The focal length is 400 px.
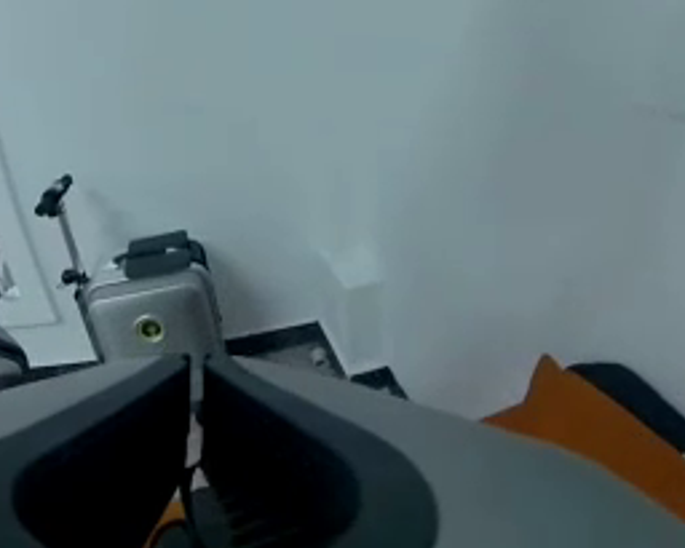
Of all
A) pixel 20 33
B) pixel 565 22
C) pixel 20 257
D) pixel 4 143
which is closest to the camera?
pixel 565 22

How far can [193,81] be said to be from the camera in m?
0.97

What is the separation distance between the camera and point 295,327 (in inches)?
60.00

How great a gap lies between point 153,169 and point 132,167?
0.214ft

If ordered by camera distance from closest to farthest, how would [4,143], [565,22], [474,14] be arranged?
[565,22], [474,14], [4,143]

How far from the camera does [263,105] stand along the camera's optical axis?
1.07 meters

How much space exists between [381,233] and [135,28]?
0.88 m

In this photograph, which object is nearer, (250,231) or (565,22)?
(565,22)

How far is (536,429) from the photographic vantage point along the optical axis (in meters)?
0.44

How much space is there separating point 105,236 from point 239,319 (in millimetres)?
554

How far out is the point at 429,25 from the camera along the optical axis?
2.108 feet

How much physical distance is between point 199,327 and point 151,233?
0.36m

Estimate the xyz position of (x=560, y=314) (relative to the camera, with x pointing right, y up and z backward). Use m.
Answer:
(0.314, -0.065, -0.603)

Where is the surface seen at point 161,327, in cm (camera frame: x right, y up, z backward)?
(-45.2, -15.5, -98.9)

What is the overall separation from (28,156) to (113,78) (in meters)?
0.36

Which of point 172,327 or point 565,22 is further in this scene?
point 172,327

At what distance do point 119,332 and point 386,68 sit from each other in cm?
92.4

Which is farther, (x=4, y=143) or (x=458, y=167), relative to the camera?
(x=4, y=143)

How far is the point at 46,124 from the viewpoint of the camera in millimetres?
874

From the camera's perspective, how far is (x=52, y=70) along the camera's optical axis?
0.81 m

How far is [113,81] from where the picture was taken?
0.89 m

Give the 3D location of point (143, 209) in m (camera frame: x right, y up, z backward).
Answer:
(-0.593, 0.179, -1.108)

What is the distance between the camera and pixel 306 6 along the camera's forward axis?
0.97m
